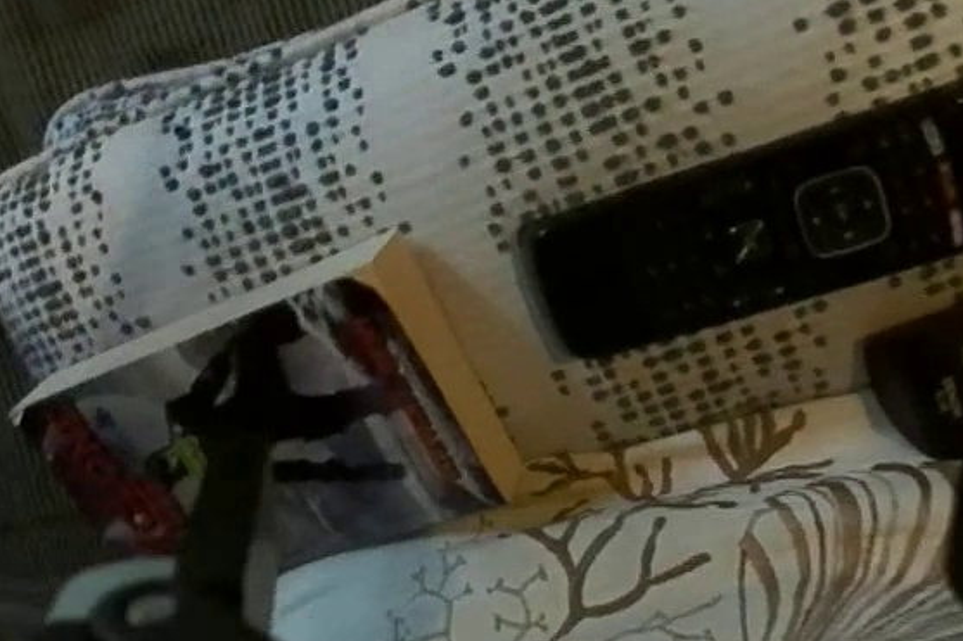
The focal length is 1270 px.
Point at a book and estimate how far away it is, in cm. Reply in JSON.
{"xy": [324, 365], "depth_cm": 45.3}
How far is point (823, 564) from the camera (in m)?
0.410
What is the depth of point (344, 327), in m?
0.443
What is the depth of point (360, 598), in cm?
47.0
